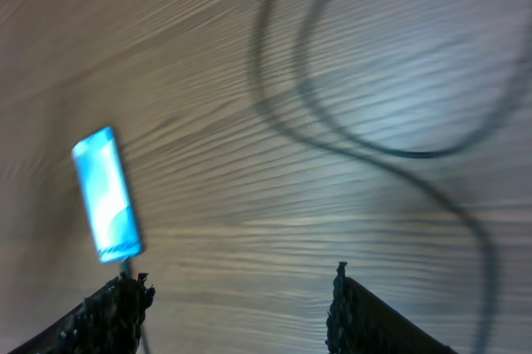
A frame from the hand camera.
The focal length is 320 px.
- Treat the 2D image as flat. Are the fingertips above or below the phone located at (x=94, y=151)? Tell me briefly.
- The fingertips appear below the phone located at (x=94, y=151) in the 2D image.
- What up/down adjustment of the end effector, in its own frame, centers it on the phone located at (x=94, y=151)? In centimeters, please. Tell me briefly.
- It's 6.5 cm down in the gripper's frame.
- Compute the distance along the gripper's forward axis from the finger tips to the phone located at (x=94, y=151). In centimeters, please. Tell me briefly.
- 29.5 cm in the pointing direction.
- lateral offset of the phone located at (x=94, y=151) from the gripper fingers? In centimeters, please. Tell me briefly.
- My estimate is 18.3 cm left.
